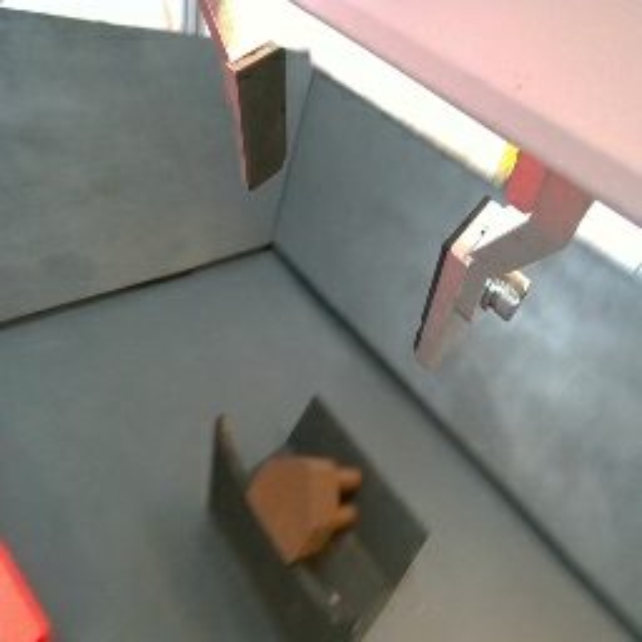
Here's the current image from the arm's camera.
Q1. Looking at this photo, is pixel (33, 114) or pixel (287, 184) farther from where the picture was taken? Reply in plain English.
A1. That would be pixel (287, 184).

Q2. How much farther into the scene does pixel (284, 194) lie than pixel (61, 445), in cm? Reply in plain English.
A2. Something like 25.3 centimetres.

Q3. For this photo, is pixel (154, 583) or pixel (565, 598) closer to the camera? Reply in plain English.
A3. pixel (154, 583)

